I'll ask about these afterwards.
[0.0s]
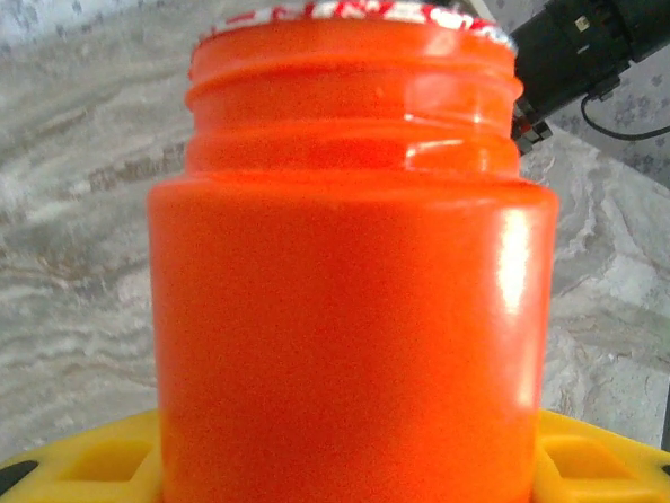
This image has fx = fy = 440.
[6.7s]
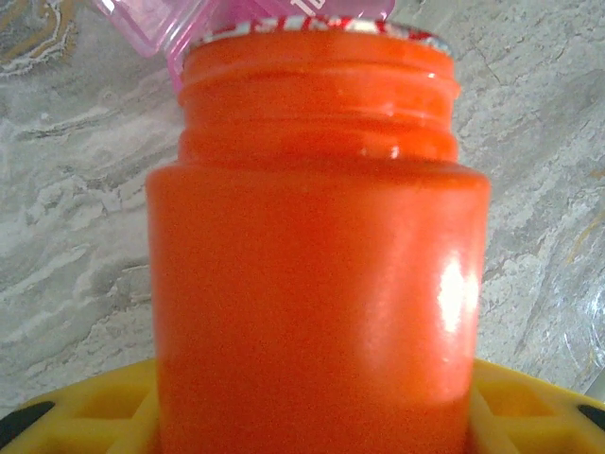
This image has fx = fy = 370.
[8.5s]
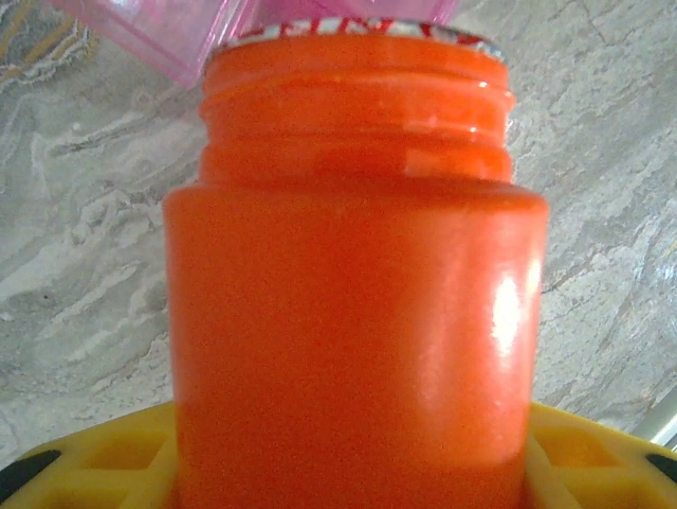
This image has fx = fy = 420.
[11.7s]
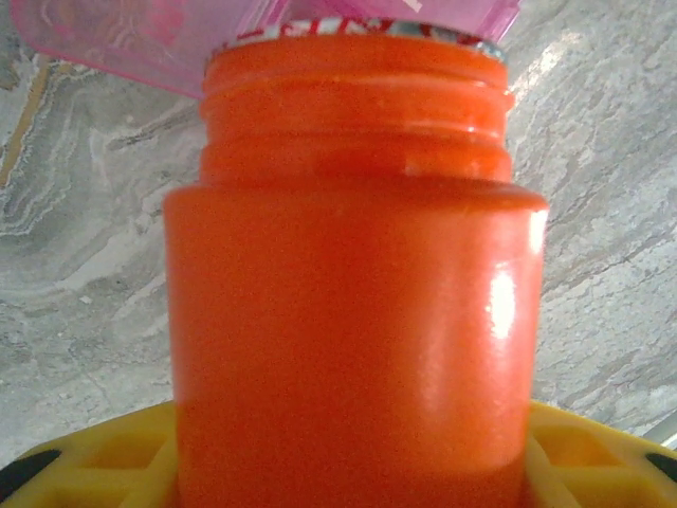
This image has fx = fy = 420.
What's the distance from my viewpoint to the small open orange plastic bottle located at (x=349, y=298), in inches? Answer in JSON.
{"estimate_in": 2.0}
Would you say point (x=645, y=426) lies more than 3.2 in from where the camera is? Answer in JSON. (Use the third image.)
{"estimate": true}
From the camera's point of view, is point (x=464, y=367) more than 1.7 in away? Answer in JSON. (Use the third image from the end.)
{"estimate": true}
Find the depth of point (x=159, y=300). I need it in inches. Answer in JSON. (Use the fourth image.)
{"estimate_in": 4.7}
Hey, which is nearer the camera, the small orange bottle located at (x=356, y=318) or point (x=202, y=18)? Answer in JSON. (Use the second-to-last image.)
{"estimate": "small orange bottle located at (x=356, y=318)"}
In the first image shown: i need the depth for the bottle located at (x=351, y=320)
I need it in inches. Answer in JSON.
{"estimate_in": 1.8}
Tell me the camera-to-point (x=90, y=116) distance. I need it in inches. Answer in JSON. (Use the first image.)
{"estimate_in": 17.0}
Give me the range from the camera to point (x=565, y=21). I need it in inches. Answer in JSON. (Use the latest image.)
{"estimate_in": 4.1}
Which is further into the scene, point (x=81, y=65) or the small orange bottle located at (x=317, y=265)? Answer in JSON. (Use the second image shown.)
{"estimate": "point (x=81, y=65)"}
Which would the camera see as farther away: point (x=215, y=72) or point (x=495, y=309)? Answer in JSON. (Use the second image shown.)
{"estimate": "point (x=495, y=309)"}
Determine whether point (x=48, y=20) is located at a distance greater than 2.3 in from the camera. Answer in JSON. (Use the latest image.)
{"estimate": true}
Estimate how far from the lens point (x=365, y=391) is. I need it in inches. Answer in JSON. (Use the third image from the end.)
{"estimate_in": 2.1}
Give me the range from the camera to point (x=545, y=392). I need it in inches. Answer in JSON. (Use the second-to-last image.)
{"estimate_in": 6.6}
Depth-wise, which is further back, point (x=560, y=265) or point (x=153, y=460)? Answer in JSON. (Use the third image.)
{"estimate": "point (x=560, y=265)"}
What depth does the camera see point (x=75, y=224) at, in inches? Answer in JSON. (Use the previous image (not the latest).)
{"estimate_in": 4.2}
